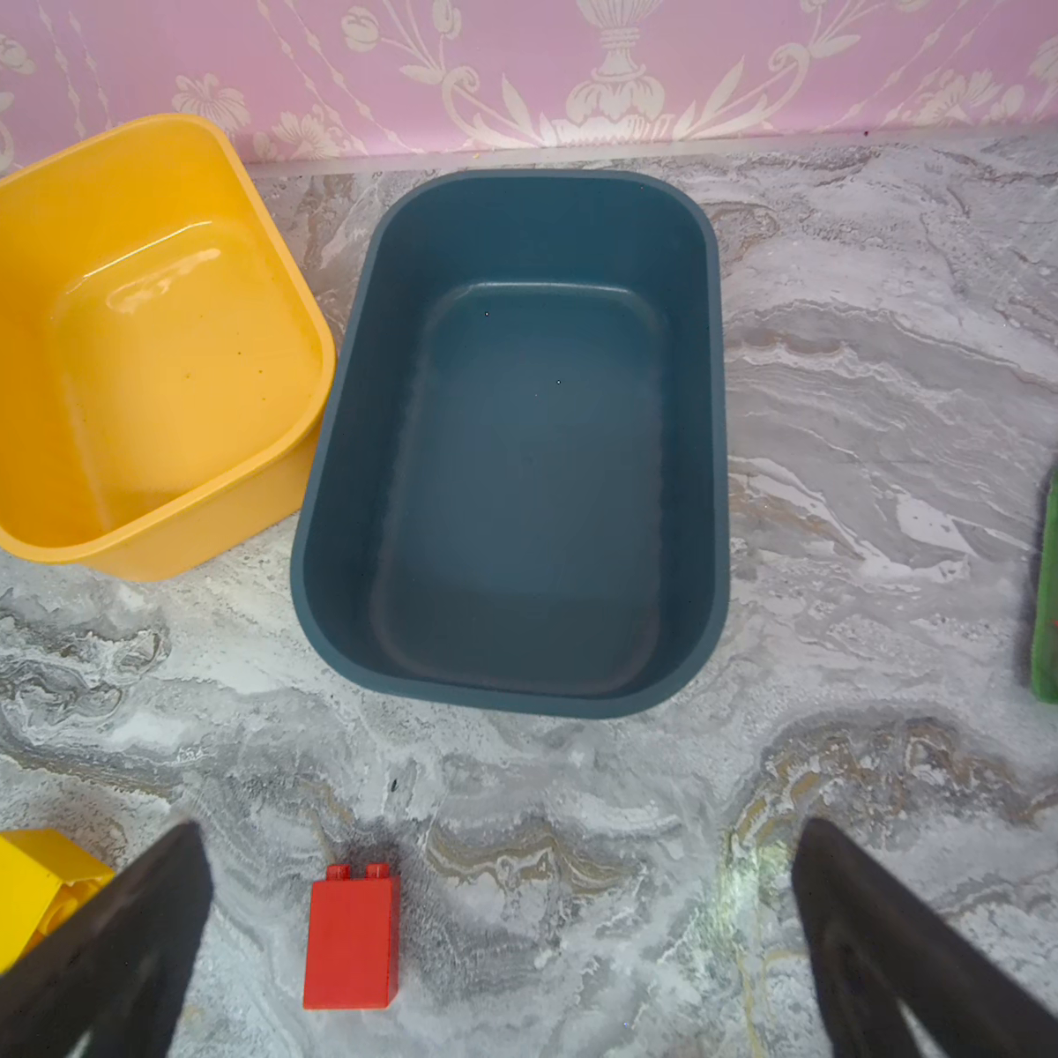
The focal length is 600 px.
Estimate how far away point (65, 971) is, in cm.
7.1
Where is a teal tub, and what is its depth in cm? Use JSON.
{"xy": [718, 413], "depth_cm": 23.5}
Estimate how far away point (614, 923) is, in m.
0.230
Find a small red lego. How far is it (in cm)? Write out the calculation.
Location: (352, 935)
Edge pixels: (308, 935), (398, 937)
Span in pixels = √((398 - 308)² + (937 - 935)²) = 90 px
True span ≈ 3.4 cm
Distance = focal length × true span / span in pixels = 600 × 3.4 / 90 = 22.7 cm
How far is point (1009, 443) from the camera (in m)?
0.291
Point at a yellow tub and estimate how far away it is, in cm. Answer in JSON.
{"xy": [11, 413], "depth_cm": 29.7}
